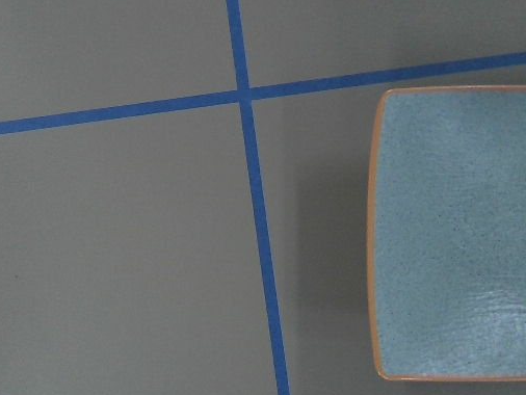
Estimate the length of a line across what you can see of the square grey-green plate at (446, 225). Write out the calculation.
True size ≈ 20.7 cm
Opposite edges: (446, 87), (446, 379)
Apparent size = 379 - 87 = 292 px
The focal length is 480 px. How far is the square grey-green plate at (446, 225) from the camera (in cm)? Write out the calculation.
Distance = focal length × true size / apparent size = 480 × 20.7 / 292 = 34.0 cm
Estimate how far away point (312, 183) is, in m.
0.402
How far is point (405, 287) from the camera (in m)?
0.349
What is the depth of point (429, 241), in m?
0.354
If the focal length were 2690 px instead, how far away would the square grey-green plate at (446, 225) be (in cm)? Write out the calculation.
Distance = focal length × true size / apparent size = 2690 × 20.7 / 292 = 190.7 cm
